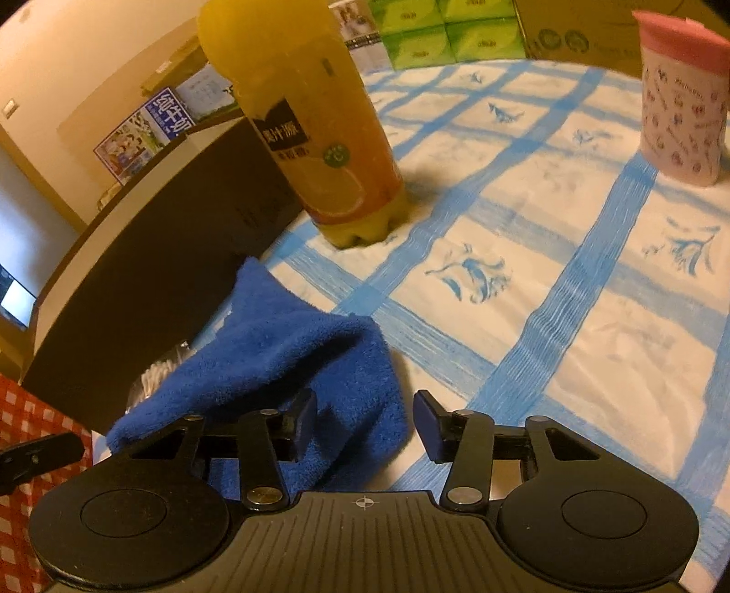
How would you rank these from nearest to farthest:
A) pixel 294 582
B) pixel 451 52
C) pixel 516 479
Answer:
pixel 294 582, pixel 516 479, pixel 451 52

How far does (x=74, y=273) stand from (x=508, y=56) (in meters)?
0.761

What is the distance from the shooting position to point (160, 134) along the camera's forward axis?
0.739m

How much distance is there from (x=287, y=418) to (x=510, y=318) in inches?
5.55

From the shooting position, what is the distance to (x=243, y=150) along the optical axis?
0.267 metres

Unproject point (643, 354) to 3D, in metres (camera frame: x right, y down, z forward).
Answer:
(0.151, 0.021, 0.138)

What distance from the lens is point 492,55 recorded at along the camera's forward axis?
43.2cm

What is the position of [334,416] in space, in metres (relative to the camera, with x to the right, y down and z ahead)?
(-0.016, 0.053, 0.172)

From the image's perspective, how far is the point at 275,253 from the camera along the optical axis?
317 mm

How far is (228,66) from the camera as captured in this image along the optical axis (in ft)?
0.542

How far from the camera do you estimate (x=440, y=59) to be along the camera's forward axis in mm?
484

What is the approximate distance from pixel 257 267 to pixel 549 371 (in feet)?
0.787

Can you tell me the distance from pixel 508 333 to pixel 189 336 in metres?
0.265

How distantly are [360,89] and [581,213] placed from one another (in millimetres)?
181

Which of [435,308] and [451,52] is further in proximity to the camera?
[451,52]

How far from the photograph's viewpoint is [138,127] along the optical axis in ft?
2.251

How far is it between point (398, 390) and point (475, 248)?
117mm

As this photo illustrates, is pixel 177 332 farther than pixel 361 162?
Yes

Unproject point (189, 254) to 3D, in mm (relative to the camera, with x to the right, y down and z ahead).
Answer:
(-151, -53, 263)

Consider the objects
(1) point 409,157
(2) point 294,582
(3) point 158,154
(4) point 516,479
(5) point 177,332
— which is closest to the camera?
(2) point 294,582

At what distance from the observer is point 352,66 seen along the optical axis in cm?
18.8

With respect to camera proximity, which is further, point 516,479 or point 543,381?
point 543,381

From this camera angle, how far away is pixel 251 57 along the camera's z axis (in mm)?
158
